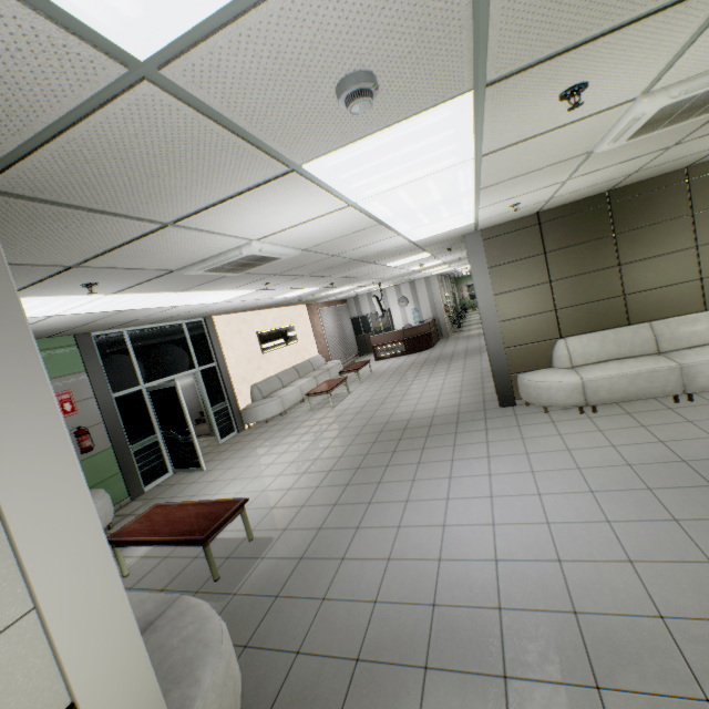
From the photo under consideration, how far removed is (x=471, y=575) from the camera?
3.04 metres

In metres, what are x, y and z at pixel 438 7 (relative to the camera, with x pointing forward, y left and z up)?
(1.13, -0.27, 1.11)

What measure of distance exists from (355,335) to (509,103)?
17688 mm

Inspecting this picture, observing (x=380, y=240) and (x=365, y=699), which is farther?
(x=380, y=240)

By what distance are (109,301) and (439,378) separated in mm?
8148

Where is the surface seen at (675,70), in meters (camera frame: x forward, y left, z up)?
(2.00, -1.81, 1.60)

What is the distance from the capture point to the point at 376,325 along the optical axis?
19078mm

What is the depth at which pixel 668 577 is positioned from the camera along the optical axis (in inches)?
102

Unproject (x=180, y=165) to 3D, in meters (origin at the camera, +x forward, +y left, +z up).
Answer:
(1.68, 0.83, 0.89)

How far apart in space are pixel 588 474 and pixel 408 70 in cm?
436

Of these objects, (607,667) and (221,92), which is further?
(607,667)

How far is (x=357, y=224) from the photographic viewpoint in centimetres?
366

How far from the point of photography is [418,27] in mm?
1194

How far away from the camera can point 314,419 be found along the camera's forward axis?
9.28 m

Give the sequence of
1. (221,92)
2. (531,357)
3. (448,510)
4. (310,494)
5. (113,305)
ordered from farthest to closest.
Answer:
(531,357)
(310,494)
(113,305)
(448,510)
(221,92)

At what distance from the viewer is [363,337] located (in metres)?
19.4

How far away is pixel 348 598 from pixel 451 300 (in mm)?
24174

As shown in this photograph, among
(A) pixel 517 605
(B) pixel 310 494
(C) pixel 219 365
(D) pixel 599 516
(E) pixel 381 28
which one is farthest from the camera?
(C) pixel 219 365

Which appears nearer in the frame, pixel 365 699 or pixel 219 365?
pixel 365 699

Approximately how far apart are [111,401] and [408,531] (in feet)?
20.0

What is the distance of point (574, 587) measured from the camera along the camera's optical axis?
2.69 m

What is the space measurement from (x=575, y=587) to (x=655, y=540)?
2.88ft

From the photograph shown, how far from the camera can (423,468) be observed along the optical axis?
516 cm
